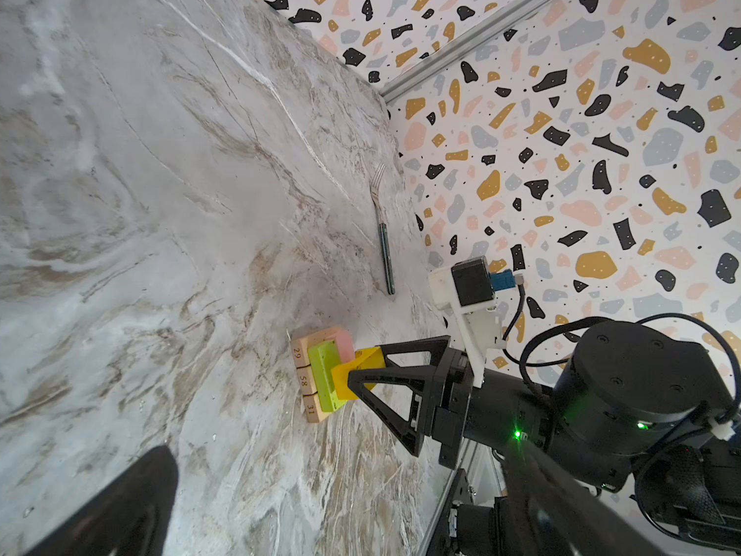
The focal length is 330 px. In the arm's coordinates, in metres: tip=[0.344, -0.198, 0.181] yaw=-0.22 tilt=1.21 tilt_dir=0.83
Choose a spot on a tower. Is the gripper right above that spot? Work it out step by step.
Tower: pixel (320, 374)
Going straight down, the gripper lands at: (92, 466)
Offset right in the image: about 0.166 m
Offset up in the image: about 0.072 m
Image right, in the arm's axes = (cos(yaw), sin(yaw)) = (cos(-0.22), sin(-0.22)) = (0.976, -0.218)
Image up, in the arm's axes = (-sin(yaw), cos(yaw)) = (0.218, 0.976)
Move = offset right * image right + offset up * image up = 0.166 * (0.976, -0.218) + 0.072 * (0.218, 0.976) = (0.178, 0.034) m
New position = tip + move = (0.344, -0.198) + (0.178, 0.034) = (0.522, -0.164) m
Distance to move = sqrt(0.178^2 + 0.034^2) = 0.181 m
Lined up (within 0.02 m)? 0.181 >= 0.02, so no
